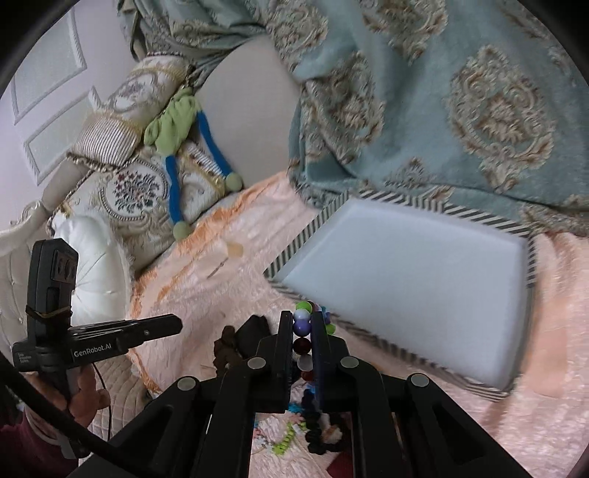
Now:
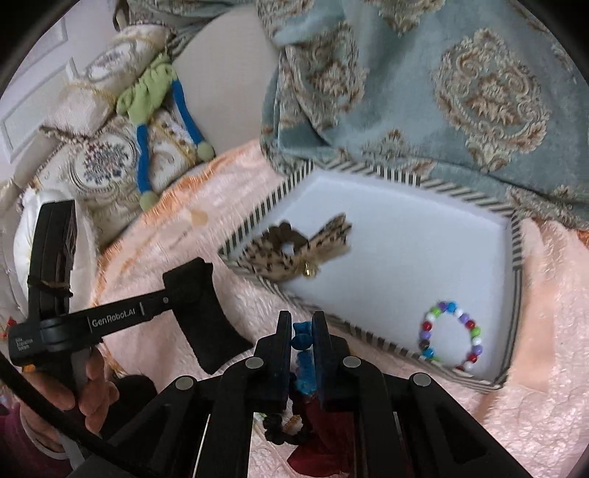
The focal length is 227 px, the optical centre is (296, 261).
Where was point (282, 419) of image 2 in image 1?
[322, 432]
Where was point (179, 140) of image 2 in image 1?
[208, 171]
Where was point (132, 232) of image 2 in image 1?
[166, 261]
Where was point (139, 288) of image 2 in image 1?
[179, 314]
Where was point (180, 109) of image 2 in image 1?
[207, 141]
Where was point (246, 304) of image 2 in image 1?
hidden
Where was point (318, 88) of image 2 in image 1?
[340, 122]
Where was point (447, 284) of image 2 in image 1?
[466, 306]
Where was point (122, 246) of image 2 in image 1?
[157, 274]
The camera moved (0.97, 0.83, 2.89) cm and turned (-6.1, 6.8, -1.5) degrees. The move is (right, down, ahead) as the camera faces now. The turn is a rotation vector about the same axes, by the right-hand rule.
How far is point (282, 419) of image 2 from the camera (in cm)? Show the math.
Same point in image 1: (322, 432)
Lens distortion: too large to triangulate
Depth by eye ≈ 15.8 cm
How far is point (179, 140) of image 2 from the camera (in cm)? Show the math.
Same point in image 1: (208, 171)
Lens distortion: too large to triangulate
Depth by eye ≈ 64.9 cm
